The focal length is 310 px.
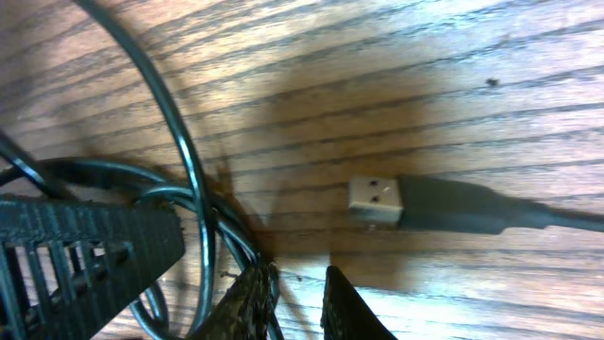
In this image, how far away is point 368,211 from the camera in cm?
8.8

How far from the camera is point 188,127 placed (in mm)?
102

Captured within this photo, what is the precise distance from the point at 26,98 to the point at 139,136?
2.02 inches

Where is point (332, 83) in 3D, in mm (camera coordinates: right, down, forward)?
(10, -24, 88)

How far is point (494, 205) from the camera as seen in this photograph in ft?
0.274

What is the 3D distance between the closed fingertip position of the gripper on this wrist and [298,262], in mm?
8

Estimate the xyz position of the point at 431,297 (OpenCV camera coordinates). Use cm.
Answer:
(4.1, 4.0, 9.4)

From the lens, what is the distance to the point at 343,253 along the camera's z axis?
98 mm

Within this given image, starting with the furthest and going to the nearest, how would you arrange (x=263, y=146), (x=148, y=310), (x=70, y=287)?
(x=148, y=310), (x=263, y=146), (x=70, y=287)

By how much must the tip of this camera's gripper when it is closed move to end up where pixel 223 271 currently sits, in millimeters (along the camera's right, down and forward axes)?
(-27, 2, 16)

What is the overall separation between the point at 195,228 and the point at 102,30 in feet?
0.243

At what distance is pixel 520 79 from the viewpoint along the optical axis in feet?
0.250

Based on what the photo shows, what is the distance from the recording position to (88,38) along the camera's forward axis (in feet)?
0.341

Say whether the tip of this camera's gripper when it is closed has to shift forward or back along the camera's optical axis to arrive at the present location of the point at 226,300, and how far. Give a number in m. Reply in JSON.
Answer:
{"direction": "back", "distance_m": 0.026}

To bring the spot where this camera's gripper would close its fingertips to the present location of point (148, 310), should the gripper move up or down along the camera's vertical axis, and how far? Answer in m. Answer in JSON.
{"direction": "down", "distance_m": 0.021}

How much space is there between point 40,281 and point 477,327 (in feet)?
0.386

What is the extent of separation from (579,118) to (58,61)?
0.532 feet

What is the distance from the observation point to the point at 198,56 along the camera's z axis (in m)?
0.096

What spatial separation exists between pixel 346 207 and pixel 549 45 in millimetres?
65

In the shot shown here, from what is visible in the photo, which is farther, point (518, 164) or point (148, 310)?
point (148, 310)

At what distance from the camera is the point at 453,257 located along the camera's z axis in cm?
9.0

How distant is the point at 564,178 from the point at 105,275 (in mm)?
120

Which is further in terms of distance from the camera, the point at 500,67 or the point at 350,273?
the point at 350,273

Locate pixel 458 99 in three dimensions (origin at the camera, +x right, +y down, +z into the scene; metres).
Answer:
(0.042, -0.018, 0.081)

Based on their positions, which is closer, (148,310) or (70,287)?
(70,287)

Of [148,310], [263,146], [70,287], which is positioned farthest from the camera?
[148,310]

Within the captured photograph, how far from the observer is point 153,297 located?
0.115m
